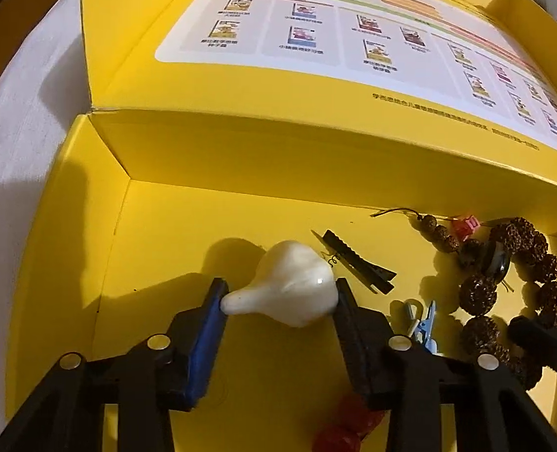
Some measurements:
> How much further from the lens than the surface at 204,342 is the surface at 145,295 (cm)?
4.5
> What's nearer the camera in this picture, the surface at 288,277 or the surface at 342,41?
surface at 288,277
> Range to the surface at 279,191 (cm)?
14.1
